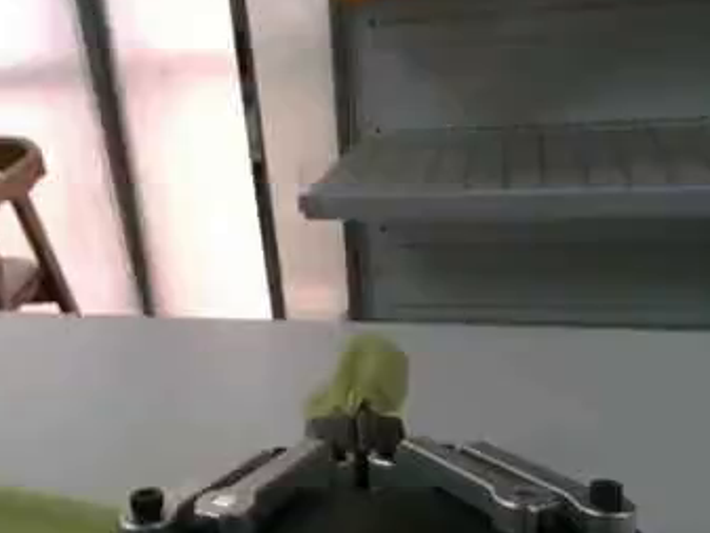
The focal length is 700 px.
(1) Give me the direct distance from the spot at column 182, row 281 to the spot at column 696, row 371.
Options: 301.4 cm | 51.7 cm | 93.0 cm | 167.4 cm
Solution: 167.4 cm
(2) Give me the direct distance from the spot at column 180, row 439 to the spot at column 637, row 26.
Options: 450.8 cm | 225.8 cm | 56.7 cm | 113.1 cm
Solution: 113.1 cm
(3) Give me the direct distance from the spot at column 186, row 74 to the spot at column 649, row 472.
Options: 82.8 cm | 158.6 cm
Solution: 158.6 cm
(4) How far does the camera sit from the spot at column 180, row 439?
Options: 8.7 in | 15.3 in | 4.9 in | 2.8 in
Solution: 15.3 in
